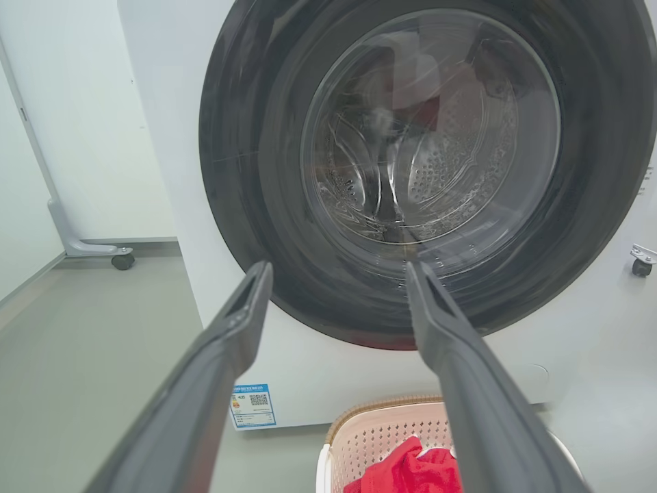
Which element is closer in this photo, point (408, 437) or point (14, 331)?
point (408, 437)

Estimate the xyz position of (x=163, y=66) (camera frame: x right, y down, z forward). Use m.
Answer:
(-0.161, -0.176, 0.331)

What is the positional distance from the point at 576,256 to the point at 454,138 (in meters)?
0.222

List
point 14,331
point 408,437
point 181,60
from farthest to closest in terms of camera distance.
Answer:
point 14,331, point 408,437, point 181,60

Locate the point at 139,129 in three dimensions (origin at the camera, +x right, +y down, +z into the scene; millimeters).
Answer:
(-566, -352, 1013)

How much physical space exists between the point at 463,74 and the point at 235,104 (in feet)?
0.802

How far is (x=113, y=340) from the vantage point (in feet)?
2.817

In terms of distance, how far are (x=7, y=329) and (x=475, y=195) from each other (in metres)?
1.225

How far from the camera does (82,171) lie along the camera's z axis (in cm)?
108.0

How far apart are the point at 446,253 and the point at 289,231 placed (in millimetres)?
219

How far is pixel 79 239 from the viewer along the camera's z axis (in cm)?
120.4

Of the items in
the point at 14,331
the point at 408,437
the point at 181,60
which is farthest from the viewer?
the point at 14,331

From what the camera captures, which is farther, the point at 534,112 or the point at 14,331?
the point at 14,331

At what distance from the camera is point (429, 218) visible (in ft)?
1.498

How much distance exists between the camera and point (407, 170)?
0.432 metres

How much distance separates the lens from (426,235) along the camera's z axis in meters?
0.461

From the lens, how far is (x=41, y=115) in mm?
988

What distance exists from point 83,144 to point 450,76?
44.18 inches

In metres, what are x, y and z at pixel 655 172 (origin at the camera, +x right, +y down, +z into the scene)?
(0.402, -0.092, 0.383)

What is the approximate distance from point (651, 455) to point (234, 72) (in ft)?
2.871

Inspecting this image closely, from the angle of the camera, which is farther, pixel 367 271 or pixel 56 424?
pixel 56 424

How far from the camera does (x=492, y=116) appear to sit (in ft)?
1.288

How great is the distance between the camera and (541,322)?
1.613 feet
